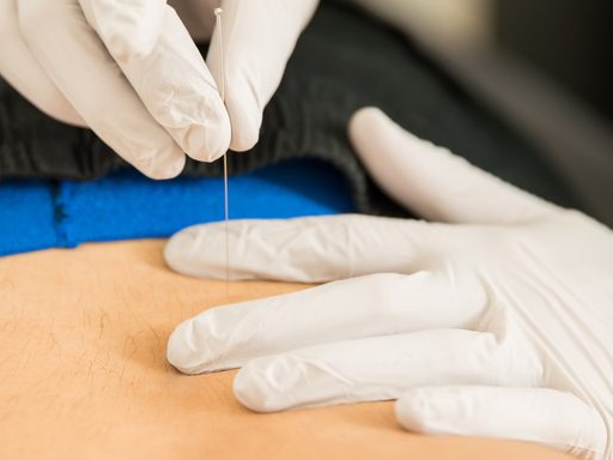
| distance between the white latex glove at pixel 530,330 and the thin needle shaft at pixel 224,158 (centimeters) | 10.1 |
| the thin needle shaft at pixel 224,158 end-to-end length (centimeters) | 8.4 |
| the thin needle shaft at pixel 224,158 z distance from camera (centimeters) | 45.9 |
